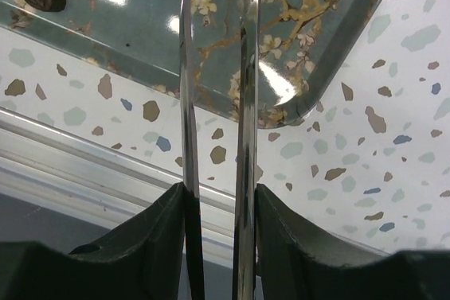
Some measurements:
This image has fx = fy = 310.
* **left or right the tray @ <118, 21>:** Left
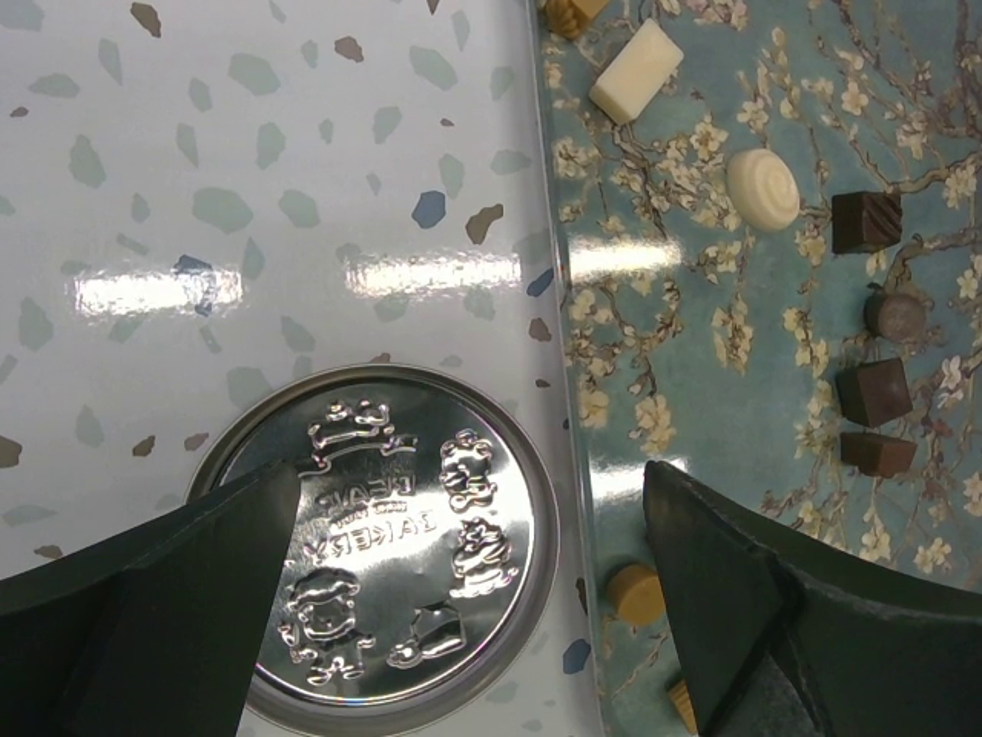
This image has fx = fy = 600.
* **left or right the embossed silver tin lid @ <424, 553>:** Left
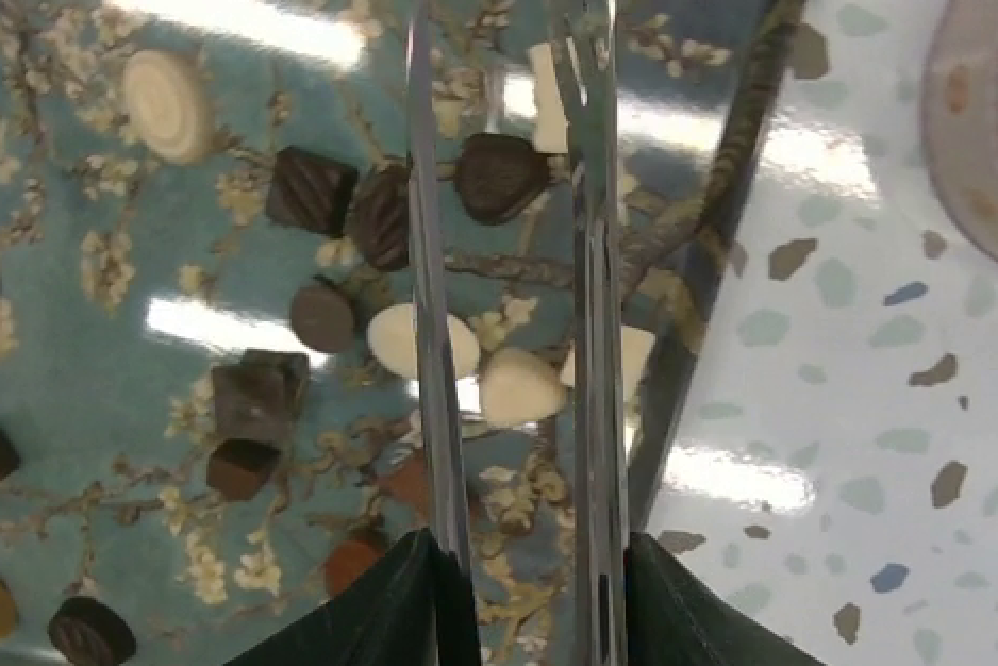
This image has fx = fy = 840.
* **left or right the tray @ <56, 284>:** Left
